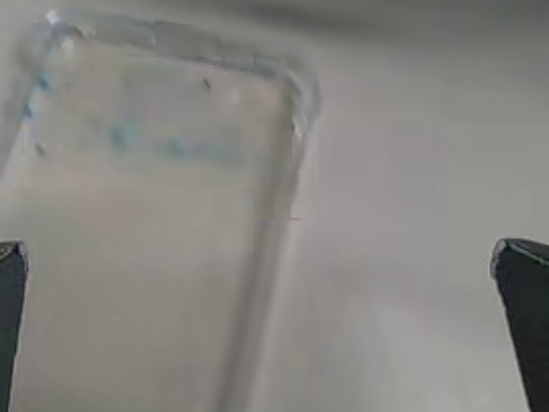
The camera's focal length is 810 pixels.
Range to the case at x=150, y=323?
(A) 14.8 cm
(B) 10.2 cm
A
Range to pixel x=305, y=174?
(A) 16.3 cm
(B) 33.2 cm
A
Range to pixel x=198, y=304?
(A) 5.7 cm
(B) 15.0 cm
(C) 9.3 cm
(D) 3.5 cm
B
Range to pixel x=127, y=258?
(A) 7.9 cm
(B) 15.3 cm
(C) 29.5 cm
B
